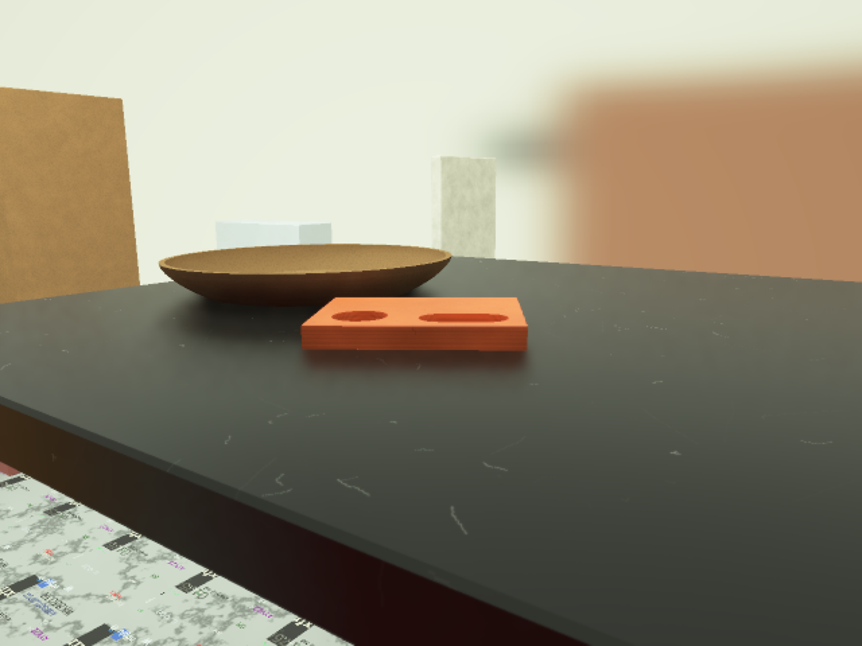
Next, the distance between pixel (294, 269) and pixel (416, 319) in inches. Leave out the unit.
12

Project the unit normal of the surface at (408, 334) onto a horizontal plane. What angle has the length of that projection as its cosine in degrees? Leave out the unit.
0

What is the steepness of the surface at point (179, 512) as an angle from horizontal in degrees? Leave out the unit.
90

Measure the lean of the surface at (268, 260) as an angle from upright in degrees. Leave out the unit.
49

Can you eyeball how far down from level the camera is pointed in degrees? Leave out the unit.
11

